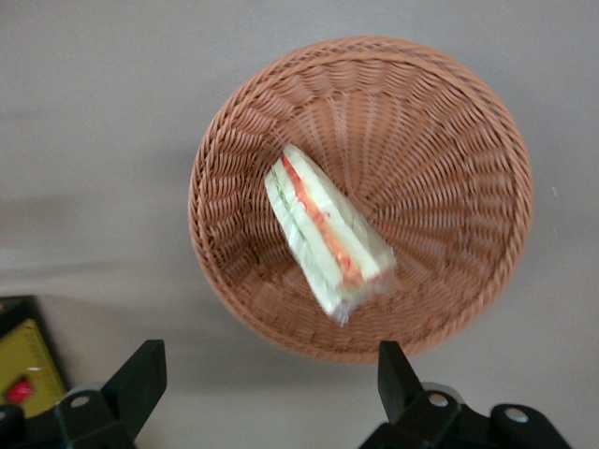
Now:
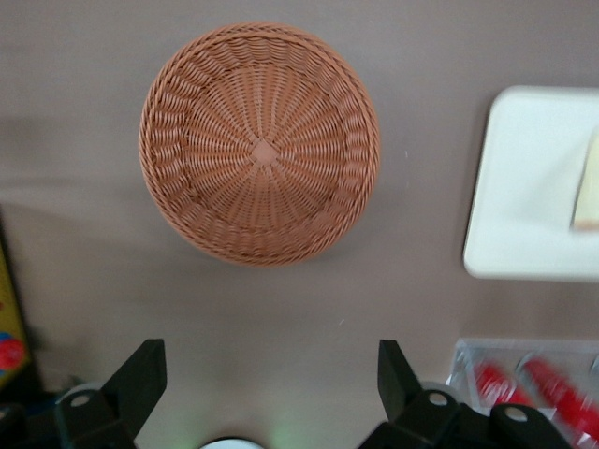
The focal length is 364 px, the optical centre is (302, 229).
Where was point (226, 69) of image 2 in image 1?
[295, 107]
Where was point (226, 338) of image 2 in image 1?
[314, 428]
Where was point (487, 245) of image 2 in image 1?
out of view
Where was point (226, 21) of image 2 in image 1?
[289, 38]
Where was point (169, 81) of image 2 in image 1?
[223, 139]
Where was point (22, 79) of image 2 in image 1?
[42, 150]
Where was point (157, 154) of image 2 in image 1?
[214, 233]
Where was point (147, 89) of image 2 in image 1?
[192, 144]
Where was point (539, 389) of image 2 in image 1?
out of view
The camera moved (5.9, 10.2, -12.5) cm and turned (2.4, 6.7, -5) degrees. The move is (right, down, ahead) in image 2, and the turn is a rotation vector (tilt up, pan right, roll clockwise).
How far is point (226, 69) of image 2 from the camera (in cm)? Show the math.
Match in image 1: (295, 107)
Lens distortion: small
With the camera's turn undone = (295, 107) rotated by (-2.4, -6.7, 5) degrees = (263, 121)
Parallax in y = 121 - 69 = 52 px
Pixels from centre = 121 - 229 = -108 px
Depth = (focal length × move down - pixels from centre × move ahead) / parallax = (364 × 10.2 - (-108) × (-12.5)) / 52 = (3712.8 - 1350) / 52 = 2362.8 / 52 = 45.4 cm
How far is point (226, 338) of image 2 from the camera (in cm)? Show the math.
Match in image 1: (314, 428)
Lens distortion: small
With the camera's turn undone = (314, 428) rotated by (-2.4, -6.7, 5) degrees = (253, 448)
Parallax in y = 448 - 338 = 110 px
Pixels from centre = 448 - 229 = 219 px
Depth = (focal length × move down - pixels from centre × move ahead) / parallax = (364 × 10.2 - 219 × (-12.5)) / 110 = (3712.8 - (-2737.5)) / 110 = 6450.3 / 110 = 58.6 cm
